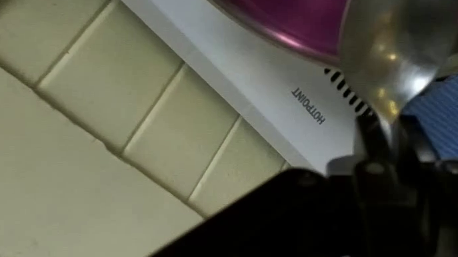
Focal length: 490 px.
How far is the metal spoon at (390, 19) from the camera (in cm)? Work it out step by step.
Actual size ≈ 3.7 cm
Edge pixels: (347, 2), (453, 44)
Apparent size = √((453 - 347)² + (44 - 2)²) = 114 px
Depth = focal length × actual size / apparent size = 490 × 3.7 / 114 = 15.9 cm
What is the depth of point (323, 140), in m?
0.429
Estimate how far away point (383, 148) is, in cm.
14.2
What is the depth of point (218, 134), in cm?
45.3
